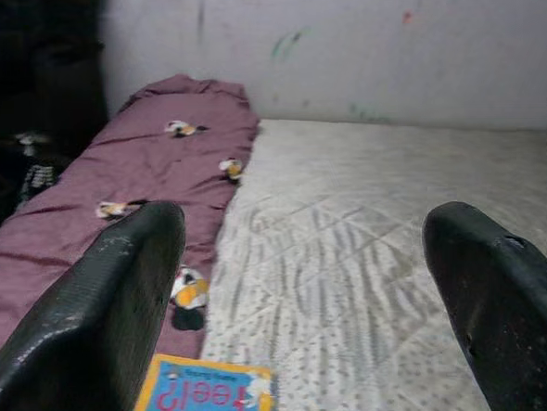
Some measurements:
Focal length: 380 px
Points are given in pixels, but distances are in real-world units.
Say how far point (103, 239) is from point (235, 320).
552 mm

Say how far point (327, 261) is from point (85, 171).
673 mm

Say how far point (267, 257) is from point (159, 381).
315 mm

Of point (159, 381) and point (235, 320), which one is farther from the camera?
point (235, 320)

